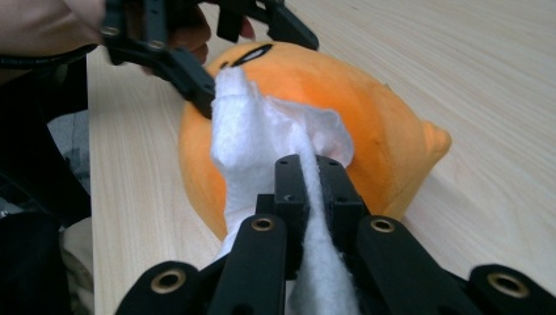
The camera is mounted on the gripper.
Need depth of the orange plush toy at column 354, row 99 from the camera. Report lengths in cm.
Estimated at 11.0 centimeters.
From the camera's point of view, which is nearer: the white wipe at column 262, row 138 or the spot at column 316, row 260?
The spot at column 316, row 260 is in front.
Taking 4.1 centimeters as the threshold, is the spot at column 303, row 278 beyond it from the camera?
yes
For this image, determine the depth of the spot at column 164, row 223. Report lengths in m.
Depth: 0.207 meters.
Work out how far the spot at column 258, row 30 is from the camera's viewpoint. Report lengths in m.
It's 0.380 meters away.
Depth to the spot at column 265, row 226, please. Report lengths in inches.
It's about 2.7 inches away.
